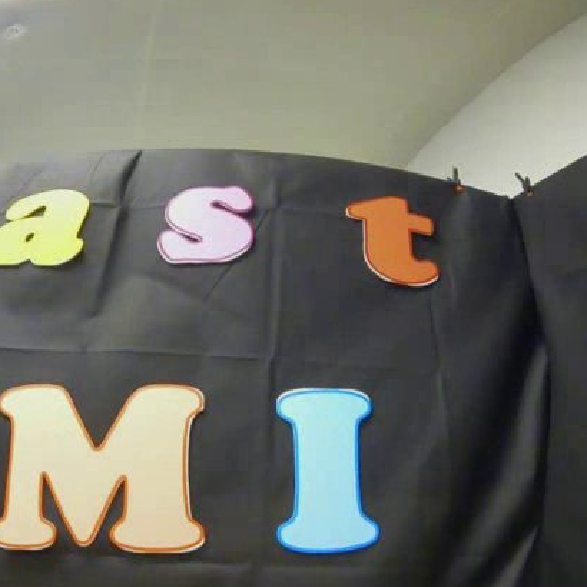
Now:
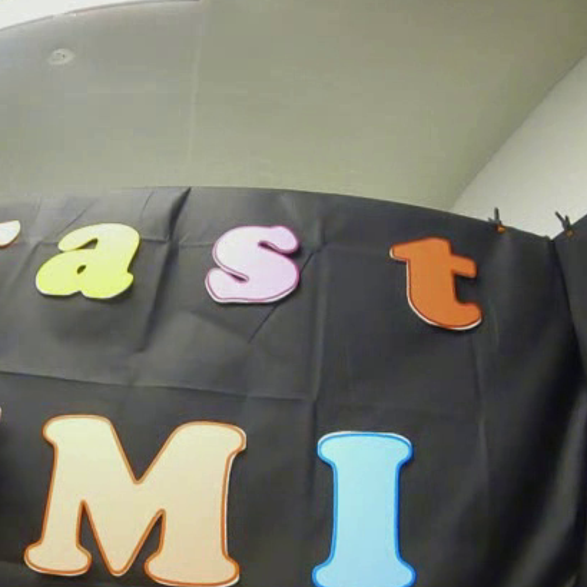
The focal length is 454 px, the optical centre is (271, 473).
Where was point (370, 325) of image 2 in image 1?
[326, 283]
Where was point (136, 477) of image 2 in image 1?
[95, 444]
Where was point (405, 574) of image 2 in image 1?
[369, 530]
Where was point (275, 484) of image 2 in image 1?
[235, 444]
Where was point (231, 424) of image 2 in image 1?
[188, 385]
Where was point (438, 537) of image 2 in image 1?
[400, 492]
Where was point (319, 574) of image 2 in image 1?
[284, 533]
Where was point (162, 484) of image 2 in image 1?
[122, 450]
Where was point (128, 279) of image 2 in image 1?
[78, 245]
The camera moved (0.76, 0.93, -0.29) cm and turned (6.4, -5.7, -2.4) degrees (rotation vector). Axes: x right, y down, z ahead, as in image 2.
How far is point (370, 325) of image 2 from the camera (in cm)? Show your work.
In image 1: (326, 283)
Lens distortion: too large to triangulate
Depth by eye: about 83.1 cm
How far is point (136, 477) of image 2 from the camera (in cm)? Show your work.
In image 1: (95, 444)
Lens distortion: too large to triangulate
Depth by eye: about 74.6 cm
